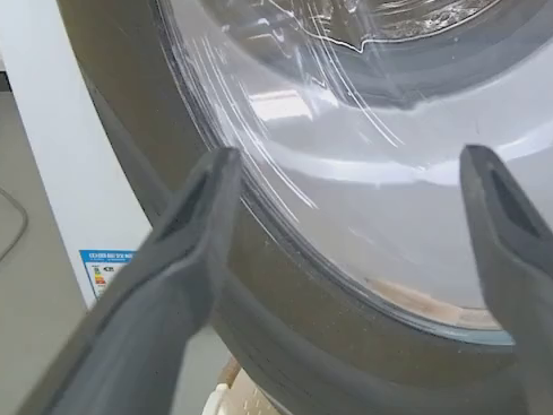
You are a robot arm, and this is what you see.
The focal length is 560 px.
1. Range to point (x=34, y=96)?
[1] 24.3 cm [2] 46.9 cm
[2] 46.9 cm
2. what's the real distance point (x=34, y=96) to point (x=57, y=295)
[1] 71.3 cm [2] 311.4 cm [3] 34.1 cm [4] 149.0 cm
[3] 34.1 cm
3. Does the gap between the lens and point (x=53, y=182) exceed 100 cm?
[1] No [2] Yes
[1] No
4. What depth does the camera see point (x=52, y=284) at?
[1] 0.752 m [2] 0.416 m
[1] 0.752 m
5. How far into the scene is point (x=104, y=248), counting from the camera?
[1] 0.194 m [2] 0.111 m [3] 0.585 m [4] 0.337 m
[3] 0.585 m
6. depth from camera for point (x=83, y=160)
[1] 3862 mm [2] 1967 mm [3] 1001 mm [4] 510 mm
[4] 510 mm
